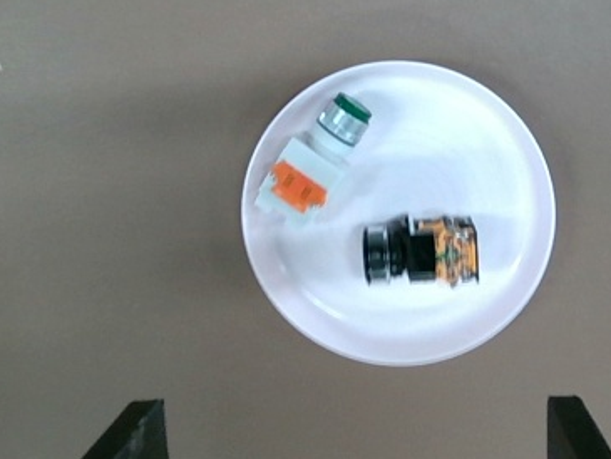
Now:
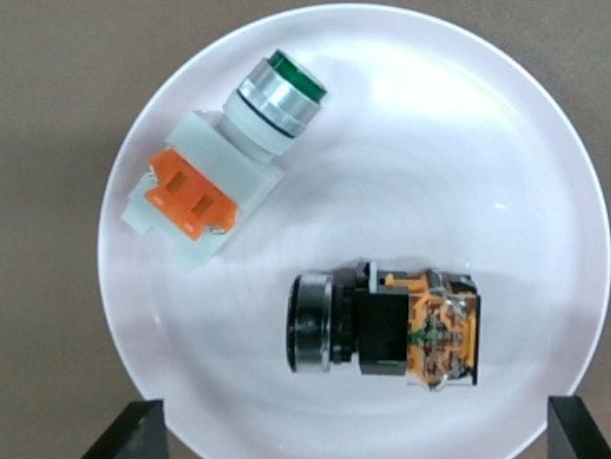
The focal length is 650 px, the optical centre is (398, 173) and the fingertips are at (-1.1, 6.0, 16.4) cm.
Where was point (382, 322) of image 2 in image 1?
[420, 250]
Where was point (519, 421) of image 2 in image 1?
[505, 303]
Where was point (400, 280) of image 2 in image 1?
[428, 224]
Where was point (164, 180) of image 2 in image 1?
[281, 179]
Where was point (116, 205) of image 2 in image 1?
[251, 195]
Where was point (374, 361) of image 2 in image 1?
[416, 272]
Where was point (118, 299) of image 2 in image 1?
[256, 251]
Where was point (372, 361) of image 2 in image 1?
[415, 273]
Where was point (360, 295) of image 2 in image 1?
[405, 236]
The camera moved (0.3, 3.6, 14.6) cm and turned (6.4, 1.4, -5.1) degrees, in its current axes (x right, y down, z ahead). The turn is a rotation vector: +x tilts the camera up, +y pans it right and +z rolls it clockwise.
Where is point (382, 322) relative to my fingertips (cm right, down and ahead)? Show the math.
In image 1: (420, 250)
Lens distortion: small, but the shift is too small to rely on once the turn is undone
Depth ~ 22.5 cm
Right of the camera = (x - centre x) * depth / focal length = (382 - 398) * 22.5 / 650 = -0.6 cm
Down from the camera = (y - centre y) * depth / focal length = (322 - 173) * 22.5 / 650 = 5.2 cm
From the fingertips = (right, down, depth) - fingertips = (-0.6, 5.2, 22.5) - (-1.1, 6.0, 16.4) = (0.5, -0.8, 6.1) cm
Would closing now pinch that exact spot? no
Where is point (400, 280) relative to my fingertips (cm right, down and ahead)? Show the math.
In image 1: (428, 224)
Lens distortion: small
Without the rotation = (428, 224) rotated by (-6.4, -1.4, 5.1) degrees = (404, 300)
Disparity in y = 300 - 280 = 20 px
Pixels from centre = 300 - 173 = 127 px
Depth = (focal length * move down - pixels from centre * move ahead) / disparity = (650 * 3.6 - 127 * 14.6) / 20 = (2340 - 1854.2) / 20 = 485.8 / 20 = 24.3 cm
Right of the camera = (x - centre x) * depth / focal length = (400 - 398) * 24.3 / 650 = 0.1 cm
Down from the camera = (y - centre y) * depth / focal length = (280 - 173) * 24.3 / 650 = 4.0 cm
From the fingertips = (right, down, depth) - fingertips = (0.1, 4.0, 24.3) - (-1.1, 6.0, 16.4) = (1.2, -2.0, 7.9) cm
Would closing now pinch that exact spot? no
